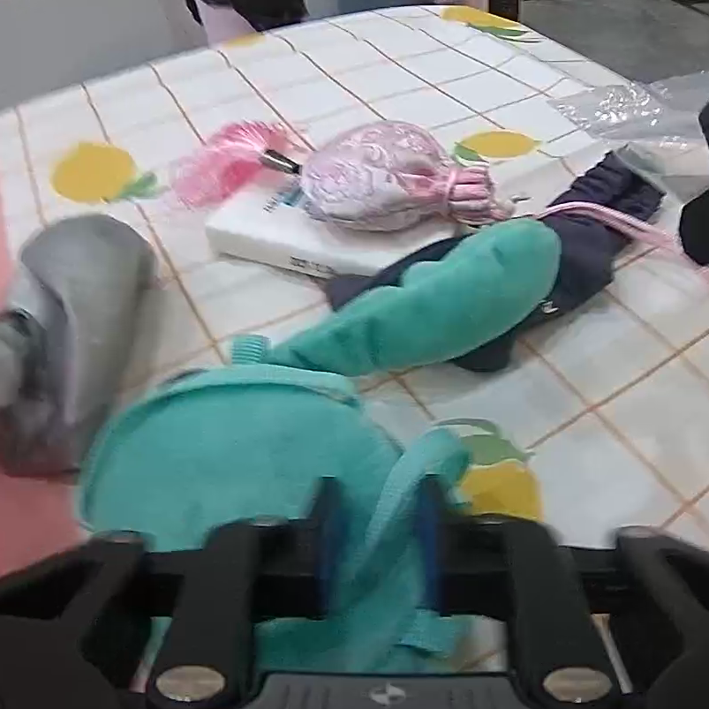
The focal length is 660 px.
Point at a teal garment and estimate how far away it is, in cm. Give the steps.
Position in the image: (449, 305)
Edge pixels: (402, 278), (446, 360)
Apparent size = sqrt((446 - 402)^2 + (360 - 278)^2) = 93 px
True size ≈ 2.9 cm
Distance = focal length * true size / apparent size = 660 * 2.9 / 93 = 20.6 cm
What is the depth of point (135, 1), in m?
1.338
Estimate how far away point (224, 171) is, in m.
0.279
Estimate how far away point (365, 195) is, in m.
0.237
